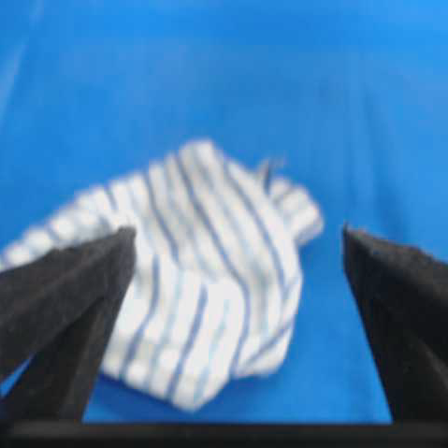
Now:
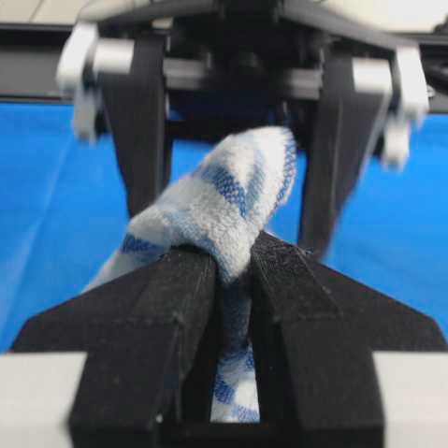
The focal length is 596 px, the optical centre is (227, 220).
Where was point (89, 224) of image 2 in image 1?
[87, 40]
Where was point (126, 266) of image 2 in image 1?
moved
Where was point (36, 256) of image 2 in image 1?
[29, 73]
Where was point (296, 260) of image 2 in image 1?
on the gripper
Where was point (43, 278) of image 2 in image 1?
[37, 96]
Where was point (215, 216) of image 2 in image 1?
moved
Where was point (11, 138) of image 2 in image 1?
out of view
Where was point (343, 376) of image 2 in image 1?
on the gripper
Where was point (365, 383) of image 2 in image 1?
on the gripper
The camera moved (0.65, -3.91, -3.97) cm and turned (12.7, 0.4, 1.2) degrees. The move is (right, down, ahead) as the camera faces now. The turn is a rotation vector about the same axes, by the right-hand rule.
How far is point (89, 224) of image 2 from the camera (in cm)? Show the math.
Same point in image 1: (87, 40)
Lens distortion: small
With the camera's turn undone = (87, 40) rotated by (-12.7, -0.4, -1.2) degrees = (86, 180)
Disparity in y = 180 - 224 = -44 px
Pixels from centre = 180 - 220 = -40 px
Depth = (focal length * move down - pixels from centre * move ahead) / disparity = (596 * (-3.91) - (-40) * (-3.97)) / (-44) = (-2330.36 - 158.8) / (-44) = -2489.16 / (-44) = 56.6 cm
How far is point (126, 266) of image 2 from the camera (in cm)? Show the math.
Same point in image 1: it moved, so can't triangulate
Estimated depth ≈ 13.8 cm
